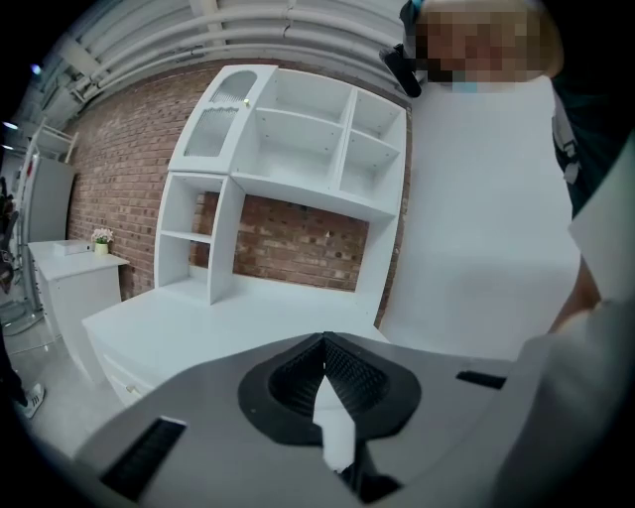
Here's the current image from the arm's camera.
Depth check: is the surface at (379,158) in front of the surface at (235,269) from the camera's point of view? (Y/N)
Y
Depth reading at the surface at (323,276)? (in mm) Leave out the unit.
892
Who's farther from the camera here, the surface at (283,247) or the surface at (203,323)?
surface at (283,247)
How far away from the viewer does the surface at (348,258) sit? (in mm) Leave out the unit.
910
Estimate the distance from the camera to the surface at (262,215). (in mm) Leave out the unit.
787
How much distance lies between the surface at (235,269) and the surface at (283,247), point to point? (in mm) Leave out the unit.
304
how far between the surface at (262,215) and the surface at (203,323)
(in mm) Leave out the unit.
599
